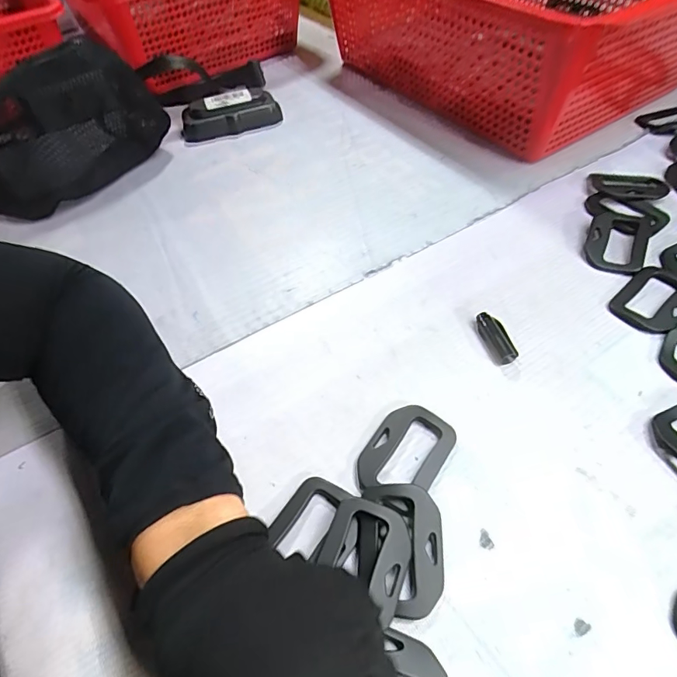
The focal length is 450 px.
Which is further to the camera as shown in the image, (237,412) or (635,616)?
(237,412)

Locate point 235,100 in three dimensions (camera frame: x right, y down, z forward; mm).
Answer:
(-112, -260, 489)

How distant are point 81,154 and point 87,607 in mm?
373

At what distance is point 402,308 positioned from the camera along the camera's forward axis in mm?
327

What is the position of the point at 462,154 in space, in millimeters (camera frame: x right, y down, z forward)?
(127, -189, 460)

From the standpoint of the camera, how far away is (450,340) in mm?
312

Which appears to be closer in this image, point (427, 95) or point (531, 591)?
point (531, 591)

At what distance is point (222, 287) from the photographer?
346 mm

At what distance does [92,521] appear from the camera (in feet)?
0.80

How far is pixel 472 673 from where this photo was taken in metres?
0.20

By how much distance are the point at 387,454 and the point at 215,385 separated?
0.391ft

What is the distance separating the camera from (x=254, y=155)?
46.7 centimetres

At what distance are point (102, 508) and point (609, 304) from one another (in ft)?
1.17

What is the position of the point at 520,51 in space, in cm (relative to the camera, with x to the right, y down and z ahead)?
(15.2, -23.9, 37.3)

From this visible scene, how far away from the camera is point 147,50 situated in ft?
1.65

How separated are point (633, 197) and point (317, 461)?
1.167 feet

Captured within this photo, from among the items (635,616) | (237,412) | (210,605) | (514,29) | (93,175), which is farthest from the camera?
(93,175)

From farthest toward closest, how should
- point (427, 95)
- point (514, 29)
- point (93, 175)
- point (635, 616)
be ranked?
1. point (427, 95)
2. point (93, 175)
3. point (514, 29)
4. point (635, 616)

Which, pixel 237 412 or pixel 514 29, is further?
pixel 514 29

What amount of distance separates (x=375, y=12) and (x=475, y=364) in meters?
0.45

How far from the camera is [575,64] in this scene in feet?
1.13

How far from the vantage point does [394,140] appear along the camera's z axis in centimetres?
46.9

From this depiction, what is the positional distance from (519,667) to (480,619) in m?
0.02
